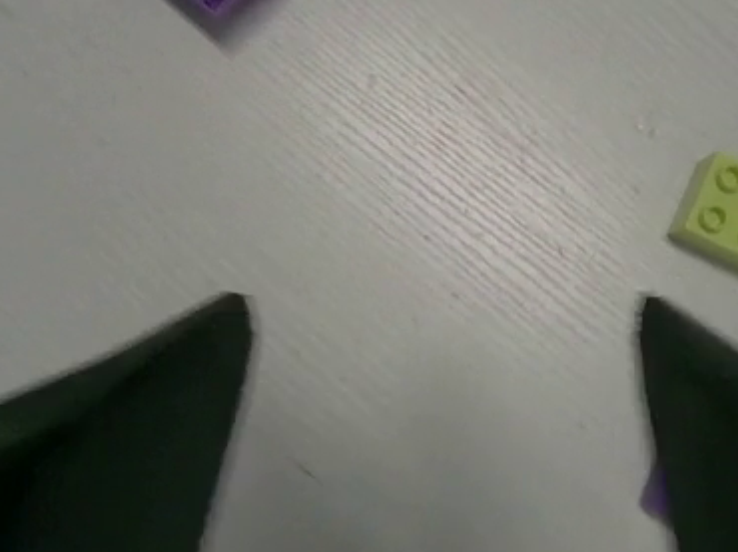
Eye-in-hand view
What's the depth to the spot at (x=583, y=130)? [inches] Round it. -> 11
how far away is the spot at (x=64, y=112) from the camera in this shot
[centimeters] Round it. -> 30
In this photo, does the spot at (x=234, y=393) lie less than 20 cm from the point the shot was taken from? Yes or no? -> yes
